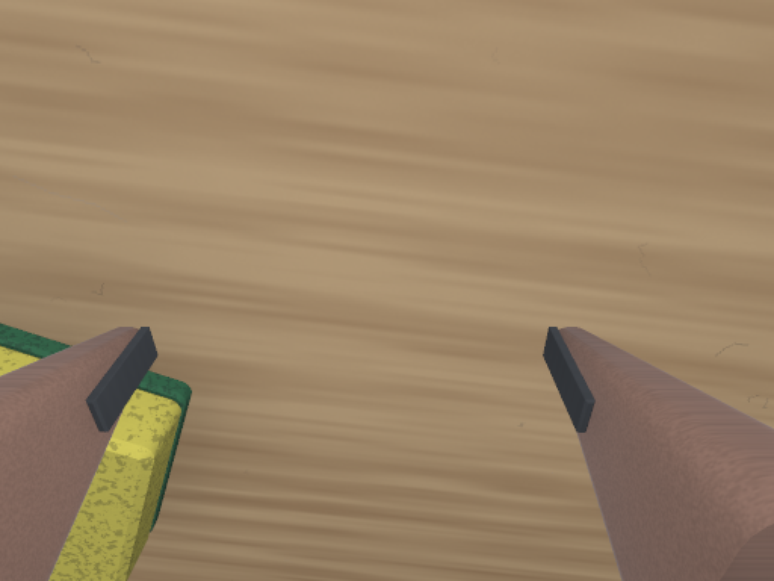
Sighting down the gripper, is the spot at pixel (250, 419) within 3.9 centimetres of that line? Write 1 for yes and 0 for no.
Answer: 0
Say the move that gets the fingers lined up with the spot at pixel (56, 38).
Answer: Left by 5.3 centimetres, up by 5.2 centimetres.
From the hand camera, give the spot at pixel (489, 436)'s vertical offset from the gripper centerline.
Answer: Down by 4.7 centimetres.
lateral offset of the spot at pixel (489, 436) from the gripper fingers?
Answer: Right by 3.6 centimetres.
